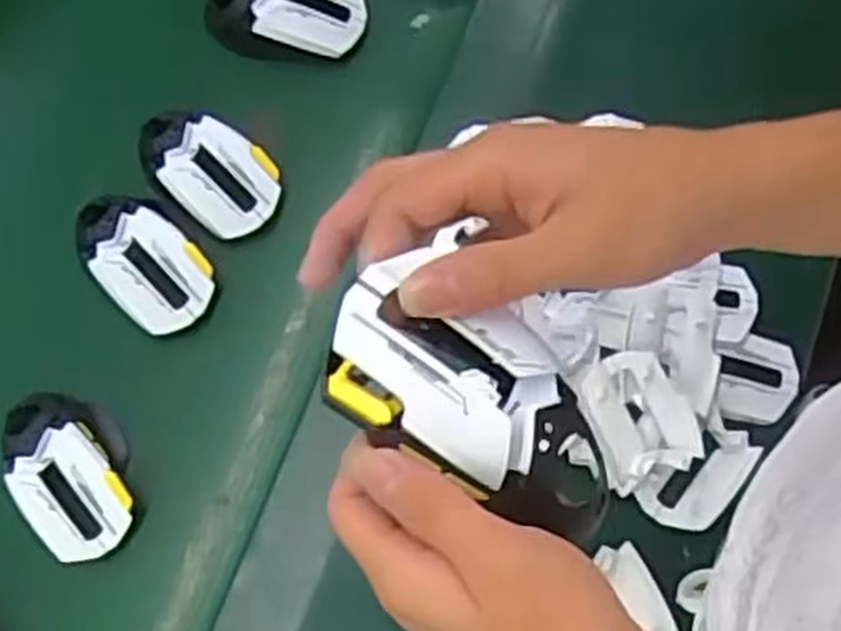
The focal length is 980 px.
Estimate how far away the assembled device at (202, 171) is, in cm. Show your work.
Edges: (153, 117), (271, 223)
Real size ≈ 11.1 cm
Apparent size = √((271 - 153)² + (223 - 117)²) = 159 px
Distance = focal length × real size / apparent size = 980 × 11.1 / 159 = 68.4 cm
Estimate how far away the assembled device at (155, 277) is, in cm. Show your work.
Edges: (86, 205), (203, 321)
Real size ≈ 11.3 cm
Apparent size = √((203 - 86)² + (321 - 205)²) = 165 px
Distance = focal length × real size / apparent size = 980 × 11.3 / 165 = 67.1 cm
